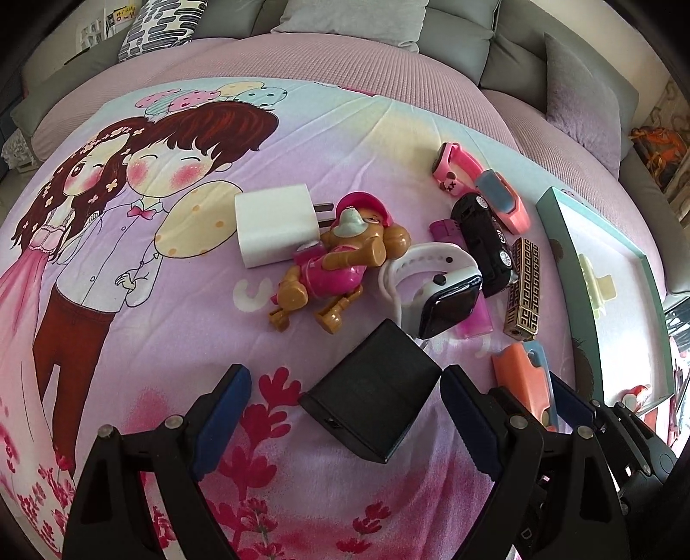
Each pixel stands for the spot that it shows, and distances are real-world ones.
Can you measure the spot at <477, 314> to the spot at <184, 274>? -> 17.0 cm.
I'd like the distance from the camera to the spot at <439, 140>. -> 22.7 cm.
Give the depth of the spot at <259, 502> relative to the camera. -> 9.0 cm.
